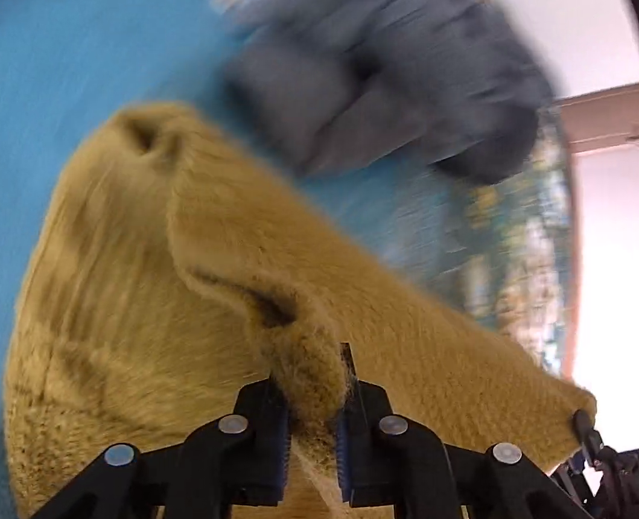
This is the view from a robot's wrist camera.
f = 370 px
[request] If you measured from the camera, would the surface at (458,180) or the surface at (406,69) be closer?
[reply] The surface at (406,69) is closer.
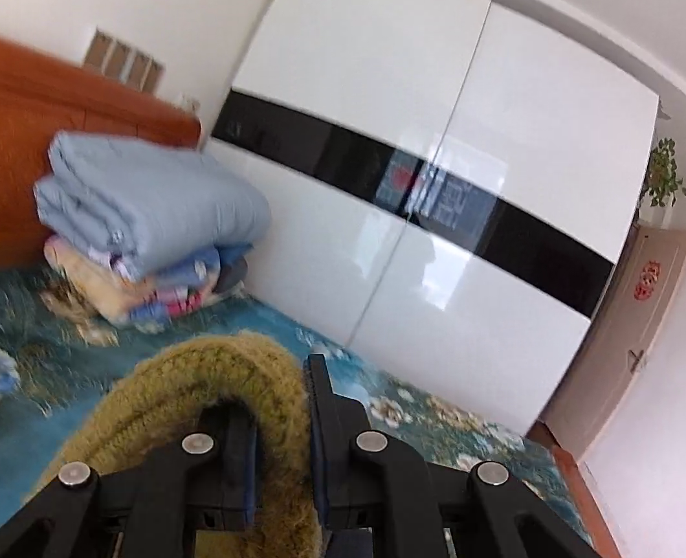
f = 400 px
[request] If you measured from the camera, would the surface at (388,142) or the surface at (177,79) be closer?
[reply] The surface at (177,79) is closer.
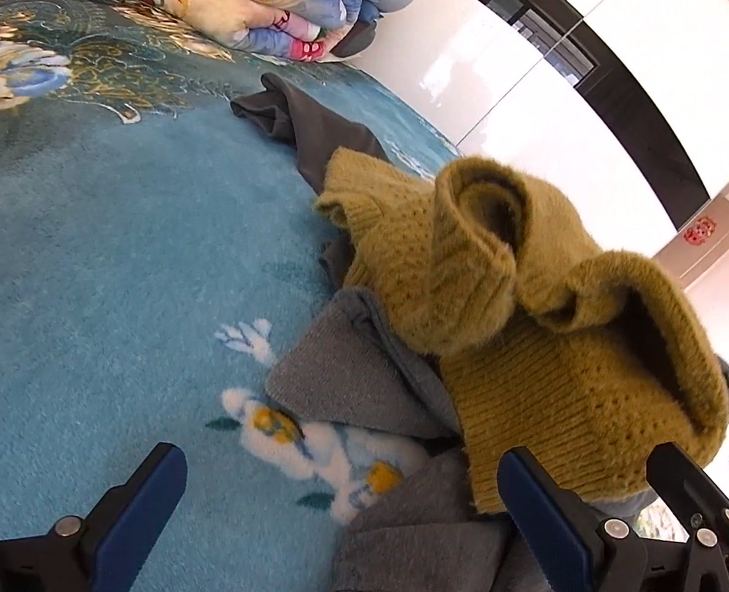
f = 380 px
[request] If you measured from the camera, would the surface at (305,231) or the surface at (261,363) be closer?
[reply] The surface at (261,363) is closer.
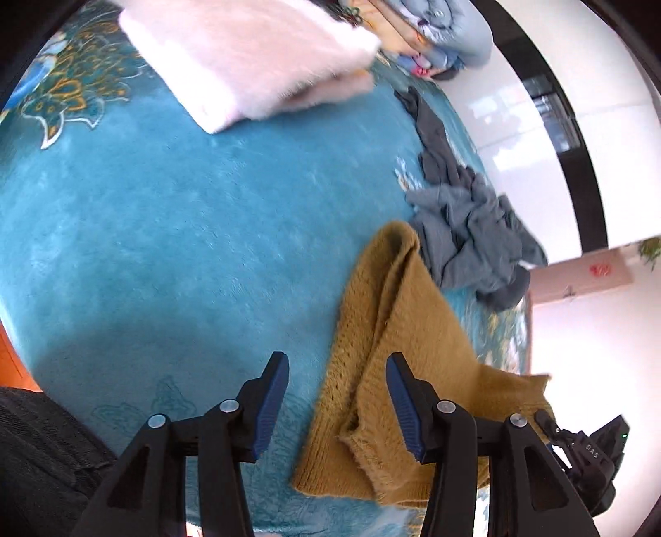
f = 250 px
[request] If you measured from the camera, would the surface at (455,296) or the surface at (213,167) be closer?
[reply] The surface at (213,167) is closer.
